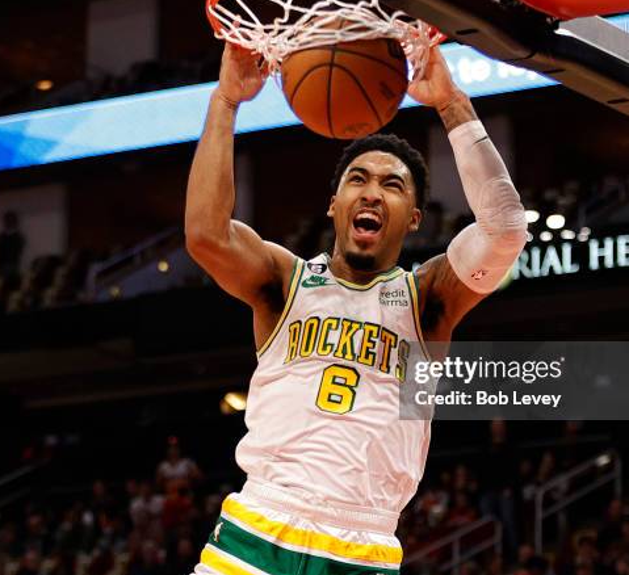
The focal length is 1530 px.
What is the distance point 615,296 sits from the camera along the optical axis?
1795 centimetres

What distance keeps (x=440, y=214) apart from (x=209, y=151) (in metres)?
13.8

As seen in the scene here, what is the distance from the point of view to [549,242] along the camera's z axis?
17051 mm

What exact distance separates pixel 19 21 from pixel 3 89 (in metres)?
2.40

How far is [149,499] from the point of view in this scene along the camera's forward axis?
16.9 meters

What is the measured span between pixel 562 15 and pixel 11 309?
1717cm

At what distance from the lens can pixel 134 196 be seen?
81.6ft

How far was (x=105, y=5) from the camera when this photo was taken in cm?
2370

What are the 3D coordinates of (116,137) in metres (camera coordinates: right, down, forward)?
(-2.56, -1.94, 19.82)

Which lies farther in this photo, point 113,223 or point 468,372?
point 113,223

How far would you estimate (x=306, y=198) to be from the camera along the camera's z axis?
2476 centimetres

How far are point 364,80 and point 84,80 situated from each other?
17.1 m

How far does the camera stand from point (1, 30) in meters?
25.4

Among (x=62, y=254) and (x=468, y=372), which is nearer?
(x=468, y=372)

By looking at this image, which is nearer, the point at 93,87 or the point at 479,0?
the point at 479,0

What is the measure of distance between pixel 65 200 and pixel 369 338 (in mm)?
19377

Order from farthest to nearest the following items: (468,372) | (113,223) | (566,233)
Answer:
1. (113,223)
2. (566,233)
3. (468,372)

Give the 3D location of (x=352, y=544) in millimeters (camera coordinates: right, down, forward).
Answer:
(112, 751, 4503)

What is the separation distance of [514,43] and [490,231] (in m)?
0.56

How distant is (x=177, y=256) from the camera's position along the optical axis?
66.5ft

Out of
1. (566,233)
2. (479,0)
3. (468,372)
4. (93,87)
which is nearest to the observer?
(479,0)

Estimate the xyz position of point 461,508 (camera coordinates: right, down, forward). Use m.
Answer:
(1.39, 2.08, 14.48)

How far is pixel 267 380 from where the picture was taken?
4652mm
